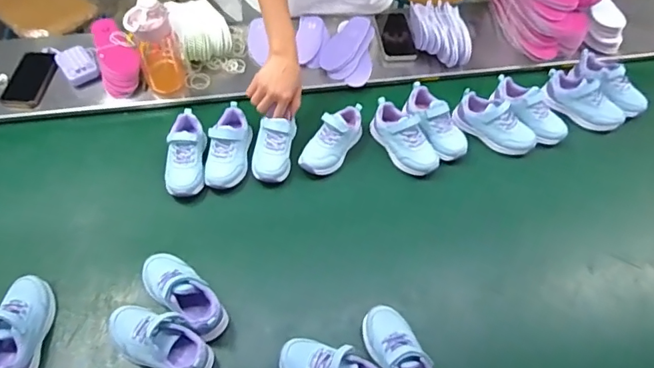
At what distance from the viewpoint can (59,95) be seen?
1014 mm

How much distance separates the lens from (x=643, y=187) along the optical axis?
949mm

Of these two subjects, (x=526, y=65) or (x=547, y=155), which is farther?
(x=526, y=65)

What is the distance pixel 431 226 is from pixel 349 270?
174 millimetres

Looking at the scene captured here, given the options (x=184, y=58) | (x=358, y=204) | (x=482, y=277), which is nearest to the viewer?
(x=482, y=277)

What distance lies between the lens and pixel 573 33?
1.06 m

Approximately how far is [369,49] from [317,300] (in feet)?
1.88

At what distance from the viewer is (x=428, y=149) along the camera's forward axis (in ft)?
3.08

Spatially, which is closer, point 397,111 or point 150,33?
point 150,33

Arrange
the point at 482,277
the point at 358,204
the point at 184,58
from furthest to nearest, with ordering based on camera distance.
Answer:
the point at 184,58
the point at 358,204
the point at 482,277

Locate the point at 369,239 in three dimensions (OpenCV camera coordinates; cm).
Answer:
(7.8, 10.2, 90.4)

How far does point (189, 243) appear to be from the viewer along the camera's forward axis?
0.86 metres

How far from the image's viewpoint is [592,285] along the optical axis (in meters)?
0.85

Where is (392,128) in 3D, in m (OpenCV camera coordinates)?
(0.123, -0.105, 0.928)

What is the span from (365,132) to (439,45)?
0.846 ft

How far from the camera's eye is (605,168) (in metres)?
0.96

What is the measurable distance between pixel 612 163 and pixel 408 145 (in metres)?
0.41

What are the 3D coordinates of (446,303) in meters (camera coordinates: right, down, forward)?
(0.196, 0.197, 0.818)

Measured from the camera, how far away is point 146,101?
102.2cm

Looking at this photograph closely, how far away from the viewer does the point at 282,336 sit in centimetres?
77.4

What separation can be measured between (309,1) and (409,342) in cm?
74.5

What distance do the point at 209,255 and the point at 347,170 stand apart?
31.4cm
